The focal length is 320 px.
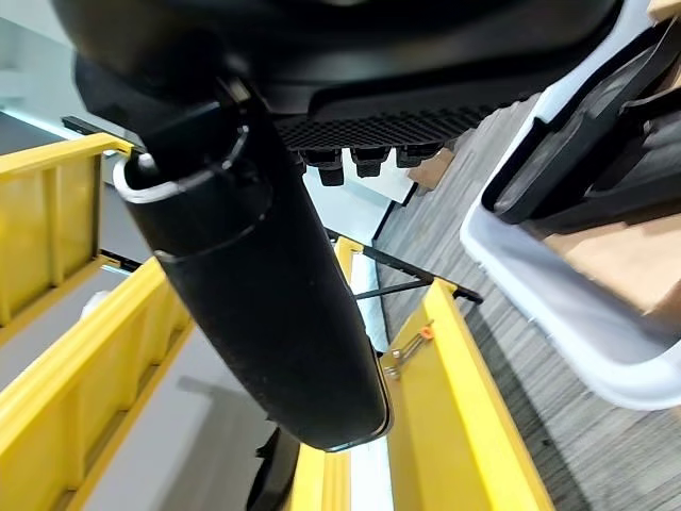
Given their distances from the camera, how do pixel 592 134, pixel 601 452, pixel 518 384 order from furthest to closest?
pixel 518 384 > pixel 601 452 > pixel 592 134

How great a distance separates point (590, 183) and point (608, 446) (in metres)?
0.547

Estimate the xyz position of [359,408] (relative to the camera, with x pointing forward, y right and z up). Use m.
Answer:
(0.074, 0.005, -0.033)

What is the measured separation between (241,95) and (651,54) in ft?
1.696

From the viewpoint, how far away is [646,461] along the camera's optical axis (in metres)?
0.544

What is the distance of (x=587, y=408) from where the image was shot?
0.678 metres

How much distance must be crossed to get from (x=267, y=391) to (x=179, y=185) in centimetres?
4.4

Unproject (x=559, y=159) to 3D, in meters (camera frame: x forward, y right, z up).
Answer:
(0.411, 0.285, 0.137)

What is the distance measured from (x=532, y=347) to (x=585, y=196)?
24.09 inches

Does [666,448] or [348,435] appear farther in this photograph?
[666,448]

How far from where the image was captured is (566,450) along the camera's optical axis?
2.255 feet

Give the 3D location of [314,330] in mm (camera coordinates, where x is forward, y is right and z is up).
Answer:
(62, -5, -13)

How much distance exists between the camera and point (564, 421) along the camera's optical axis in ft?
2.348

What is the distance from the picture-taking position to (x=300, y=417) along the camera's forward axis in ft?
0.234

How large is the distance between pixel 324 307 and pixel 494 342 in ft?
3.628

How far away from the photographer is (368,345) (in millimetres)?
75

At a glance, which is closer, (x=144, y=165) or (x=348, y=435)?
(x=144, y=165)

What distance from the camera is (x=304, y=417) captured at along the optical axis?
0.071 meters

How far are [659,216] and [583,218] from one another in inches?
2.86

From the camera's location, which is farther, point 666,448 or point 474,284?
point 474,284

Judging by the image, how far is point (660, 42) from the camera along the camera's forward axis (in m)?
0.338

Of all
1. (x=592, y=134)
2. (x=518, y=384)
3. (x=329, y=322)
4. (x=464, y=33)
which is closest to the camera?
(x=464, y=33)

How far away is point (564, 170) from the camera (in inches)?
16.31
